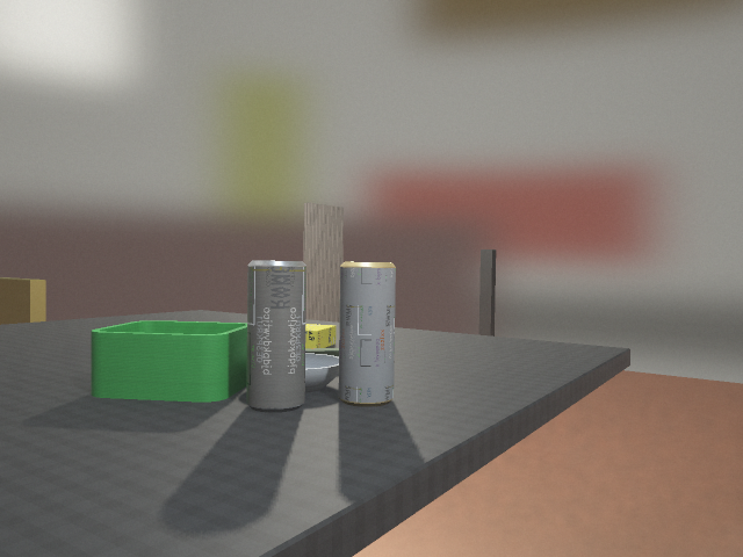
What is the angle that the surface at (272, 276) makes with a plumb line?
0°
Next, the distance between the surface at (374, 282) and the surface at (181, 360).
196 mm
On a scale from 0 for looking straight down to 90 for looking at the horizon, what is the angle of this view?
88°
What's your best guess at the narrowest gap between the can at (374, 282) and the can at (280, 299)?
33 mm
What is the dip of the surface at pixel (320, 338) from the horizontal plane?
90°
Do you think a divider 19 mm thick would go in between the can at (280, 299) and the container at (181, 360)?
Yes
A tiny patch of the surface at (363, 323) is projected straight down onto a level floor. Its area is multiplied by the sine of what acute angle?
0°
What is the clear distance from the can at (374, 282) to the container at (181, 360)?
107 mm
